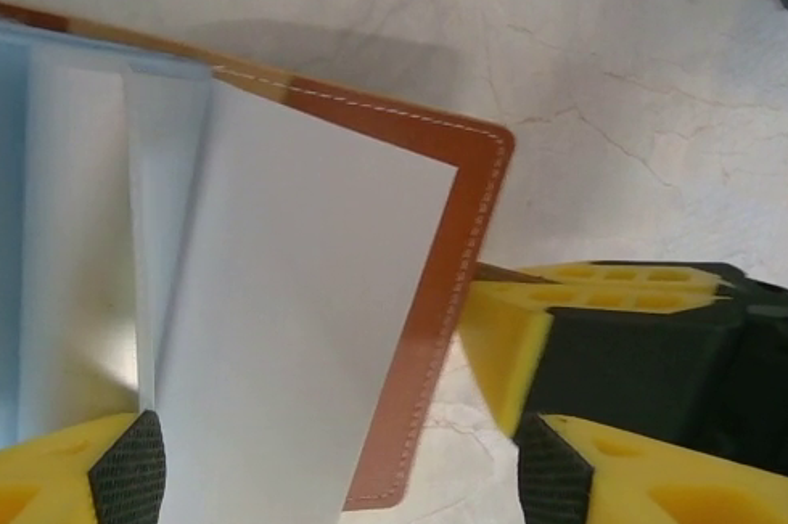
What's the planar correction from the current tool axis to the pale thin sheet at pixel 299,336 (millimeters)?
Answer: left: 7 mm, up: 4 mm
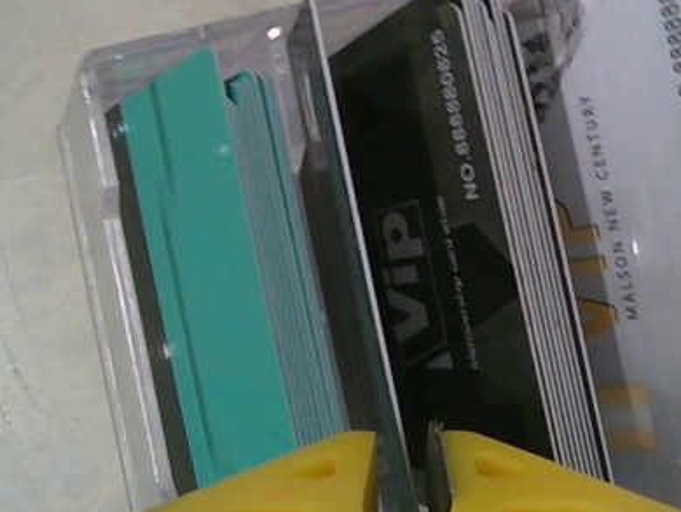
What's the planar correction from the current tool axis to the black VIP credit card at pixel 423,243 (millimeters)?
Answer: right: 3 mm, up: 16 mm
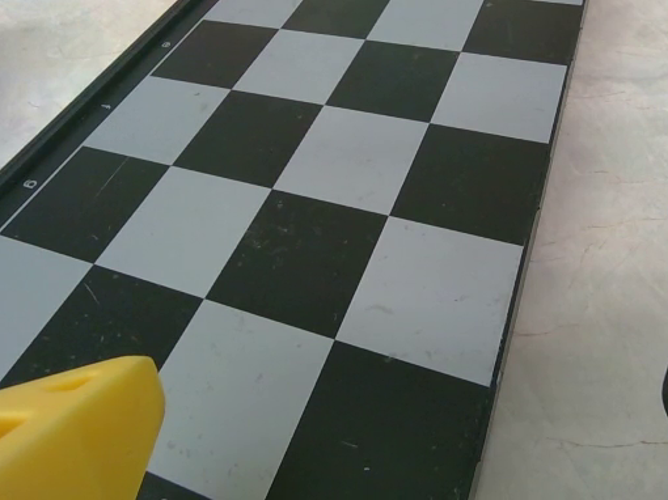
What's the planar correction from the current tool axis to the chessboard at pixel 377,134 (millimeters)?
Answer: left: 12 mm, up: 12 mm
